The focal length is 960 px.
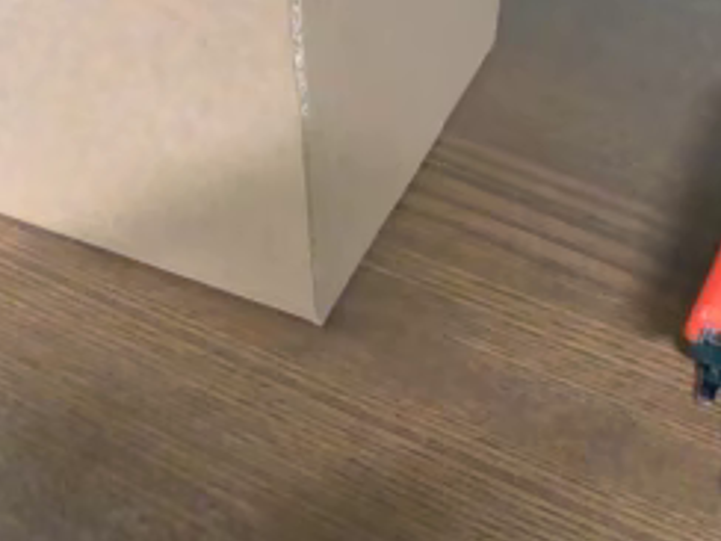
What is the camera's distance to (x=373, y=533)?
0.707ft

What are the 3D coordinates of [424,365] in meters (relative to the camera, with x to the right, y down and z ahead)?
(0.017, 0.025, 0.246)

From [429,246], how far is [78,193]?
0.319ft

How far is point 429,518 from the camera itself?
0.715 ft

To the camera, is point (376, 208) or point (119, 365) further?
point (376, 208)

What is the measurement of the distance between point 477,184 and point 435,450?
94 mm

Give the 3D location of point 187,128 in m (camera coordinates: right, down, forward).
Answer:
(-0.039, -0.032, 0.225)

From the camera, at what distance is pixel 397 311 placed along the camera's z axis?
25.9 centimetres

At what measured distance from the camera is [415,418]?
23.6 centimetres

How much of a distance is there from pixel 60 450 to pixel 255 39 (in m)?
0.110

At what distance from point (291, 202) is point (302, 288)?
29 mm

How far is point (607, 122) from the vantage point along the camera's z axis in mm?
308

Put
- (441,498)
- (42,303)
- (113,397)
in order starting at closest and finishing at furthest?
(441,498) < (113,397) < (42,303)

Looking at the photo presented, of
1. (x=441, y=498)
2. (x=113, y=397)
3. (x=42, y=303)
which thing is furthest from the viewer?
(x=42, y=303)

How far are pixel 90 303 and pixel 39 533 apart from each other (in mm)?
68

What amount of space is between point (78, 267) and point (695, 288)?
172 mm

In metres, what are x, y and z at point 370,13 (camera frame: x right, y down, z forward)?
(0.002, -0.053, 0.206)

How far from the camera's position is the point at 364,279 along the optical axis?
0.266 metres

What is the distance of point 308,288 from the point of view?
0.245 metres

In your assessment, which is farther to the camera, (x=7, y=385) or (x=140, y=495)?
(x=7, y=385)

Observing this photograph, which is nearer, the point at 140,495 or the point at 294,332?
the point at 140,495

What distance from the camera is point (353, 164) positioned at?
24.1 centimetres

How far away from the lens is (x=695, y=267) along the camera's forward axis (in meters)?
0.267
